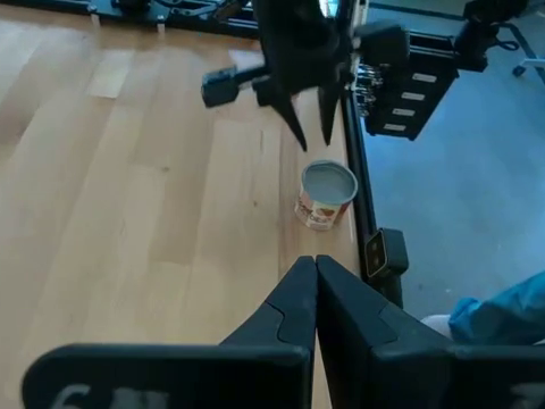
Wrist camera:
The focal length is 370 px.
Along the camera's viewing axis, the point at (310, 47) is 264 mm out.
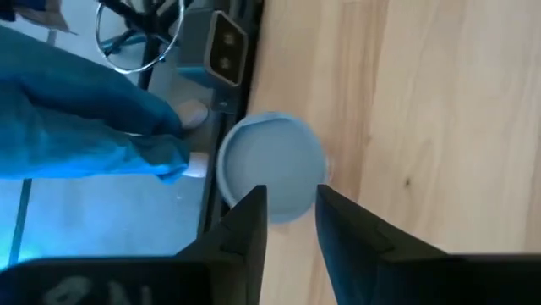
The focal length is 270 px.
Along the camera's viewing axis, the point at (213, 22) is 182 mm out.
